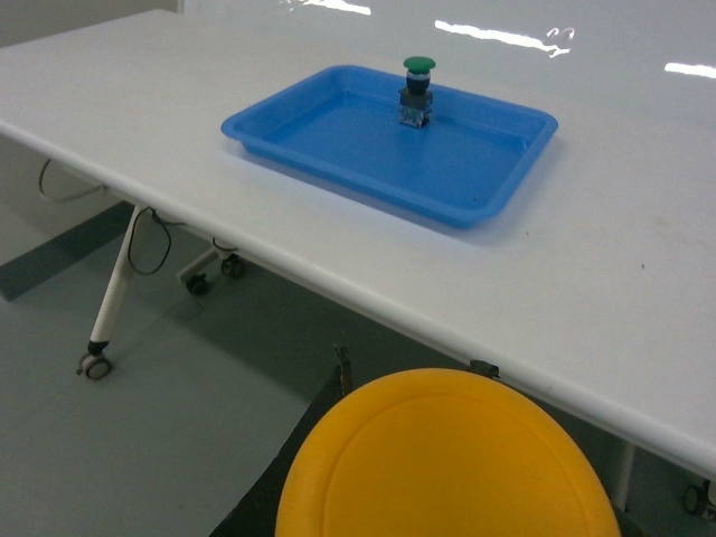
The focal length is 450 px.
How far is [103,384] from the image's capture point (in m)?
1.130

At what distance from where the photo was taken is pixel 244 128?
1.710 ft

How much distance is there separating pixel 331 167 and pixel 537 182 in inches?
8.89

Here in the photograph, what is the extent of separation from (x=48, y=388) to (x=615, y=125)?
134.4 cm

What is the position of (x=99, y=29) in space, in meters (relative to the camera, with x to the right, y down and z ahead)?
(-0.515, -0.478, 0.862)

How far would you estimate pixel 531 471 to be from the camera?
67mm

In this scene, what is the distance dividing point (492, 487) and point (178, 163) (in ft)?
1.699

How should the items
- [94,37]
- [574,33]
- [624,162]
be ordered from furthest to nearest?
[94,37]
[574,33]
[624,162]

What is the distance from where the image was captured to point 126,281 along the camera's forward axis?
1.112 meters

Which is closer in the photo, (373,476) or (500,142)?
(373,476)

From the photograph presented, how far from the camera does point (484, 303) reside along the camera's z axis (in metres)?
0.357

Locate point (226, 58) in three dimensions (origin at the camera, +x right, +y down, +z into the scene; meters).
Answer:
(-0.235, -0.370, 0.758)

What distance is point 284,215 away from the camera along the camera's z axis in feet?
1.423

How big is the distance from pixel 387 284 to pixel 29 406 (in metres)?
1.147

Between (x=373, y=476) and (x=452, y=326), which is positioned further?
(x=452, y=326)

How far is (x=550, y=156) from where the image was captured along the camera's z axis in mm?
524

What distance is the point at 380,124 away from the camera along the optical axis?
1.883ft

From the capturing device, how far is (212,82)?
680 mm

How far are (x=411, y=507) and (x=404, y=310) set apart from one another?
0.939 feet

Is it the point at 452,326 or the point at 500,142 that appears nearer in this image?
the point at 452,326

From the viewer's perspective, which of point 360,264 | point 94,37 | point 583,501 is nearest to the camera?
point 583,501

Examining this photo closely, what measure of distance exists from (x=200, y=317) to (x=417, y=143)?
971 millimetres

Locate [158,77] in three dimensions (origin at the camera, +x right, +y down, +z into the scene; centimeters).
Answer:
(-32.1, -30.9, 69.3)
